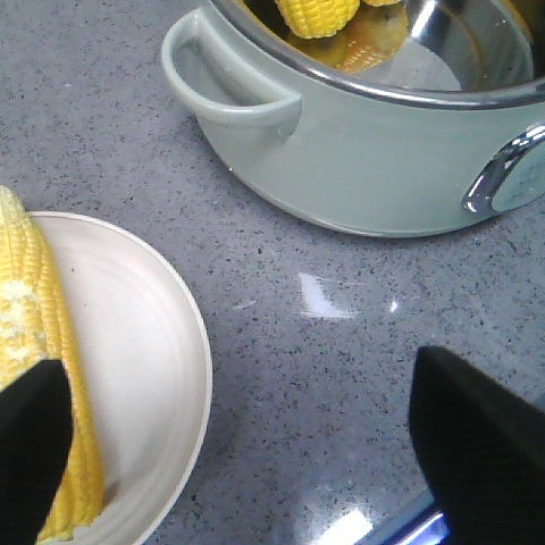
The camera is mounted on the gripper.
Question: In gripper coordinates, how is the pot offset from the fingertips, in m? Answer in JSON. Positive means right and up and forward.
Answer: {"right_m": 0.088, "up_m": 0.023, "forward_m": 0.149}

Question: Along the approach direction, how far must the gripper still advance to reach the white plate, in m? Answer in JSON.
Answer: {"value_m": 0.175}

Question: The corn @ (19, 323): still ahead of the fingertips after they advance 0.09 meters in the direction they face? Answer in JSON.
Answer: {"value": true}

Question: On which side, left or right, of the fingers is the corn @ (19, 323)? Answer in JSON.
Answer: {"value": "left"}

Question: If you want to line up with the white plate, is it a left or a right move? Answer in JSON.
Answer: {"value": "left"}

